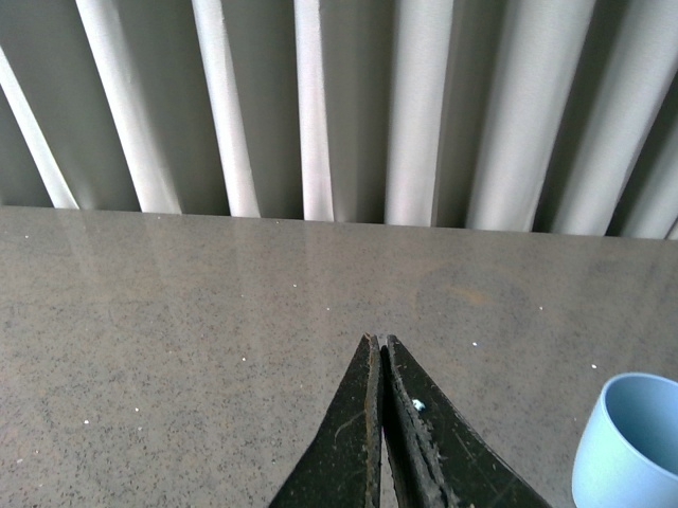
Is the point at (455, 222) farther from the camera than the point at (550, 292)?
Yes
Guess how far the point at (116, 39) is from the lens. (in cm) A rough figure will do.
52
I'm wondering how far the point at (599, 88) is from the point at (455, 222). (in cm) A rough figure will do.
26
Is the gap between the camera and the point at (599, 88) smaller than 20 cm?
No
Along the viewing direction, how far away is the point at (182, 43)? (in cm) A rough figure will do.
56
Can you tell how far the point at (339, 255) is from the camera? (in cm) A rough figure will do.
60
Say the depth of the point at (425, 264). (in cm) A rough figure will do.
58
